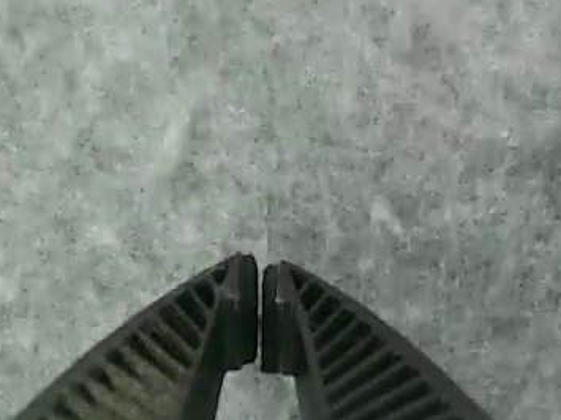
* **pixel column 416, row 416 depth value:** 9.5 centimeters
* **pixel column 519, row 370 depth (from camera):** 13.6 centimeters
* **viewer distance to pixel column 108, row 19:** 14.3 centimeters
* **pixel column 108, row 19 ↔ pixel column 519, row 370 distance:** 10.6 centimeters
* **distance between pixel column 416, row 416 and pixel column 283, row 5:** 8.5 centimeters
